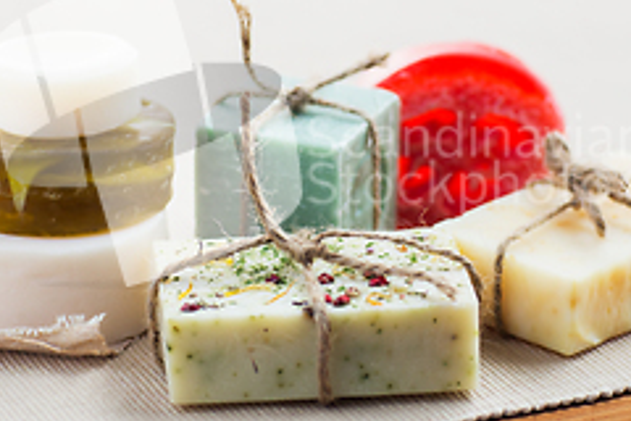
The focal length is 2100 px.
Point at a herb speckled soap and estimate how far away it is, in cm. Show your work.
Position in the image: (282, 340)
Edge pixels: (159, 324), (477, 324)
Size in the image = 477 − 159 = 318 px
Real size ≈ 7.9 cm
Distance from the camera = focal length × real size ÷ size in the image = 2100 × 7.9 ÷ 318 = 52.2 cm
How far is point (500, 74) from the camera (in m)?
0.602
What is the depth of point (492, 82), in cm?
60.3
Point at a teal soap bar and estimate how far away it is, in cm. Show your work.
Position in the image: (301, 164)
Edge pixels: (198, 188), (398, 143)
Size in the image = √((398 − 198)² + (188 − 143)²) = 205 px
Real size ≈ 5.5 cm
Distance from the camera = focal length × real size ÷ size in the image = 2100 × 5.5 ÷ 205 = 56.3 cm
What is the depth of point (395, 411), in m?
0.523
